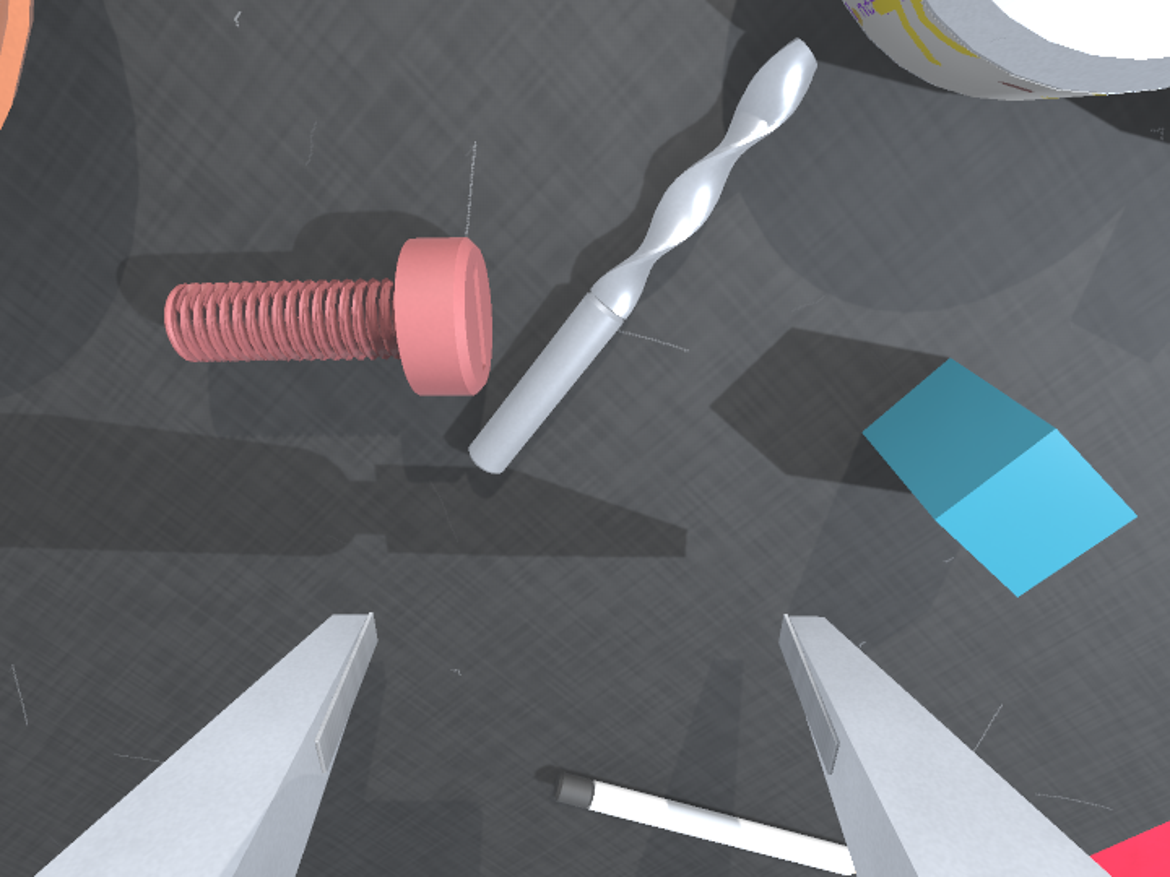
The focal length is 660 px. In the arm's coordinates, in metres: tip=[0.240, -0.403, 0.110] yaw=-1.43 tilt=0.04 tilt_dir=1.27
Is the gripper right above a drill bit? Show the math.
Drill bit: at (629, 280)
Where the gripper would land: (583, 551)
Gap right in the picture ≈ 0.009 m
Gap up in the picture ≈ 0.071 m
Picture right, in the arm's axes = (cos(yaw), sin(yaw)) = (cos(-1.43), sin(-1.43)) = (0.140, -0.990)
Picture up, in the arm's axes = (-sin(yaw), cos(yaw)) = (0.990, 0.140)
Move = gap right × picture right + gap up × picture up = 0.009 × (0.140, -0.990) + 0.071 × (0.990, 0.140) = (0.072, 0.001) m
Goal = tip + move = (0.240, -0.403) + (0.072, 0.001) = (0.312, -0.402) m
Distance to move = √(0.072² + 0.001²) = 0.072 m
Lined up (within 0.02 m)? 0.072 ≥ 0.02, so no
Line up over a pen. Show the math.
Pen: at (702, 824)
Where the gripper would land: (583, 551)
Gap right in the picture ≈ 0.037 m
Gap up in the picture ≈ -0.095 m
Picture right, in the arm's axes = (cos(yaw), sin(yaw)) = (cos(-1.43), sin(-1.43)) = (0.140, -0.990)
Picture up, in the arm's axes = (-sin(yaw), cos(yaw)) = (0.990, 0.140)
Move = gap right × picture right + gap up × picture up = 0.037 × (0.140, -0.990) + (-0.095) × (0.990, 0.140) = (-0.089, -0.050) m
Goal = tip + move = (0.240, -0.403) + (-0.089, -0.050) = (0.151, -0.453) m
Distance to move = √((-0.089)² + (-0.050)²) = 0.102 m
Already lined up (within 0.02 m)? 0.102 ≥ 0.02, so no
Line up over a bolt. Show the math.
Bolt: at (353, 319)
Where the gripper would land: (583, 551)
Gap right in the picture ≈ -0.043 m
Gap up in the picture ≈ 0.067 m
Picture right, in the arm's axes = (cos(yaw), sin(yaw)) = (cos(-1.43), sin(-1.43)) = (0.140, -0.990)
Picture up, in the arm's axes = (-sin(yaw), cos(yaw)) = (0.990, 0.140)
Move = gap right × picture right + gap up × picture up = -0.043 × (0.140, -0.990) + 0.067 × (0.990, 0.140) = (0.060, 0.052) m
Goal = tip + move = (0.240, -0.403) + (0.060, 0.052) = (0.300, -0.351) m
Distance to move = √(0.060² + 0.052²) = 0.079 m
Already lined up (within 0.02 m)? 0.079 ≥ 0.02, so no
